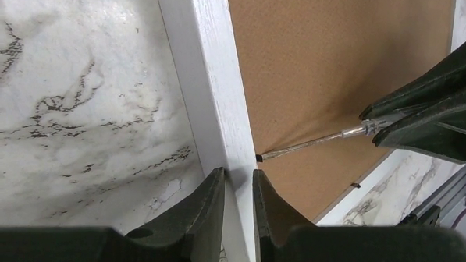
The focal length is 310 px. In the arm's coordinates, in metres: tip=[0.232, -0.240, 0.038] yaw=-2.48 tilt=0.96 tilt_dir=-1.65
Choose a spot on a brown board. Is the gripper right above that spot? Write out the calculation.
Brown board: pixel (339, 24)
Spot straight below the gripper: (237, 175)
Offset right in the image ~ 0.096 m
Offset up in the image ~ 0.079 m
Image right, in the arm's axes = (cos(yaw), sin(yaw)) = (cos(-2.48), sin(-2.48)) = (-0.789, -0.614)
Image up, in the arm's axes = (-sin(yaw), cos(yaw)) = (0.614, -0.789)
Move = offset right * image right + offset up * image up = 0.096 * (-0.789, -0.614) + 0.079 * (0.614, -0.789) = (-0.027, -0.121) m
Target = tip + move = (0.232, -0.240) + (-0.027, -0.121) = (0.205, -0.361) m
Distance to move = sqrt((-0.027)**2 + (-0.121)**2) = 0.124 m
Lined up (within 0.02 m)? 0.124 >= 0.02, so no
